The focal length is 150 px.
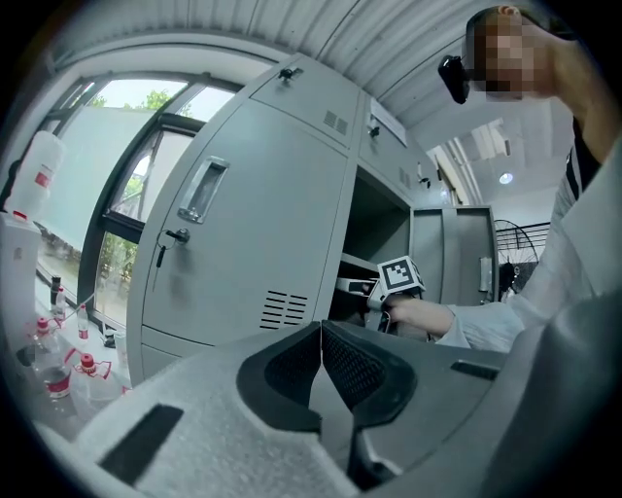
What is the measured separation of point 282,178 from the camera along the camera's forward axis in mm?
236

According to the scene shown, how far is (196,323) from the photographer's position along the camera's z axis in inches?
6.26

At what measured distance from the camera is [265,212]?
0.719ft

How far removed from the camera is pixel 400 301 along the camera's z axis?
25.7 centimetres

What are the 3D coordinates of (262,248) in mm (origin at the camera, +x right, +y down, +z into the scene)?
(-78, -1, 213)

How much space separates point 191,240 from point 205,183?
8.8 centimetres

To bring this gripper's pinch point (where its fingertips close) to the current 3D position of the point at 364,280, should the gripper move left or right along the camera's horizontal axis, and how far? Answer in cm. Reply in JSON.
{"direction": "right", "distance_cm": 9.9}

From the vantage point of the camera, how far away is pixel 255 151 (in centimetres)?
21.6

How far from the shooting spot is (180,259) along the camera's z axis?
15.8 centimetres

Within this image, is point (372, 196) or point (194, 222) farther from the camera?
point (372, 196)

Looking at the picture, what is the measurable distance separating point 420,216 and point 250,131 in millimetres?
511

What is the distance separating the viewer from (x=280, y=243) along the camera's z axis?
0.741 ft

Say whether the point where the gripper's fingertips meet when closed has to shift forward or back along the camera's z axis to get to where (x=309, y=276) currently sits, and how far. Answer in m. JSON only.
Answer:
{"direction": "forward", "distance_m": 0.133}

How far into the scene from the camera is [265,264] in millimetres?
213

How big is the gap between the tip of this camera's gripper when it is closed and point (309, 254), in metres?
0.145

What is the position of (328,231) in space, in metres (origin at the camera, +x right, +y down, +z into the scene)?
(0.026, -0.032, 0.269)

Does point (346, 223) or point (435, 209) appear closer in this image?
point (346, 223)

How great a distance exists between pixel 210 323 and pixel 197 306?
2.9 cm

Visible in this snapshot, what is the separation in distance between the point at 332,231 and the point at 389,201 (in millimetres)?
291

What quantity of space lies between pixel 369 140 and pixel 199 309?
559 mm

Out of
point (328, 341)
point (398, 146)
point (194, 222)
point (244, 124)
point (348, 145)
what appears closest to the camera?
point (328, 341)

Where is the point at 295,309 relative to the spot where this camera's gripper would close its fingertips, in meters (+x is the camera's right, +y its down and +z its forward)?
(-0.039, 0.046, 0.117)

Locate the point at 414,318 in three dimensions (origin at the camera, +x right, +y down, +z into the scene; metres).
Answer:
(0.194, 0.135, 0.237)

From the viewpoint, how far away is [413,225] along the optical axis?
41.8 cm

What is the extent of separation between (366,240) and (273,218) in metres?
0.473

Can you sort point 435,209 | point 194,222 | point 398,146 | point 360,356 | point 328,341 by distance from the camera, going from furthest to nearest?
1. point 398,146
2. point 435,209
3. point 194,222
4. point 328,341
5. point 360,356

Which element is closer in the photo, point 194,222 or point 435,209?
point 194,222
